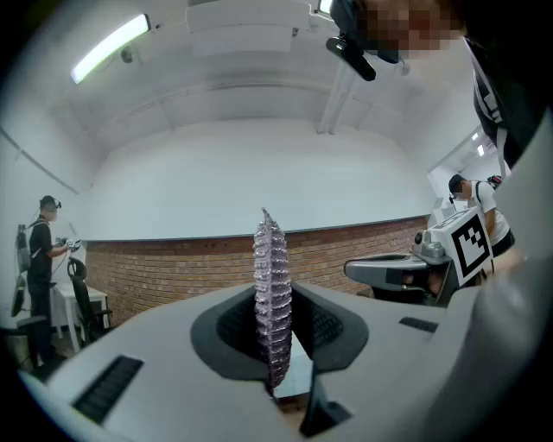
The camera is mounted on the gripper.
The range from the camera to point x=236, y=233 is 1078 mm.
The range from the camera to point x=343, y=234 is 1324 mm.
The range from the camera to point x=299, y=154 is 1444 mm.
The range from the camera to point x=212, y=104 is 1318 mm.
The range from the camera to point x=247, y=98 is 1349 mm.
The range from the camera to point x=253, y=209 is 1165 mm.
